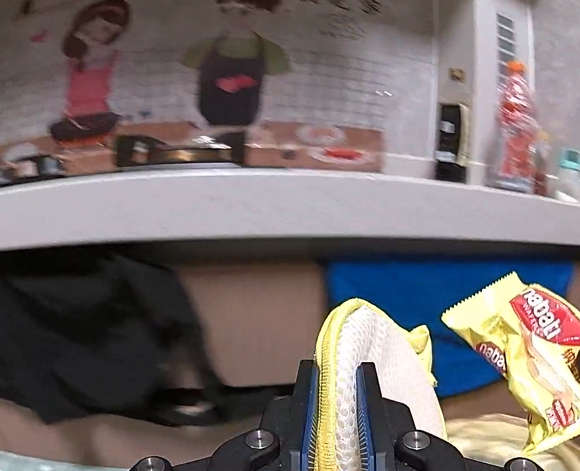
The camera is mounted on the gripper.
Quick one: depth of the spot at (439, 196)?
Approximately 29.9 cm.
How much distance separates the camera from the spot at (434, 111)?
Approximately 88.4 cm.
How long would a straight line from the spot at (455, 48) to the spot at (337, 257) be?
Approximately 77.3 cm.
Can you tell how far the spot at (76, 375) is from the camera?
Approximately 28.8 cm.
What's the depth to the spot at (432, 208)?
Approximately 30.0 cm.
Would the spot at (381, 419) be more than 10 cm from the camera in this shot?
Nope.
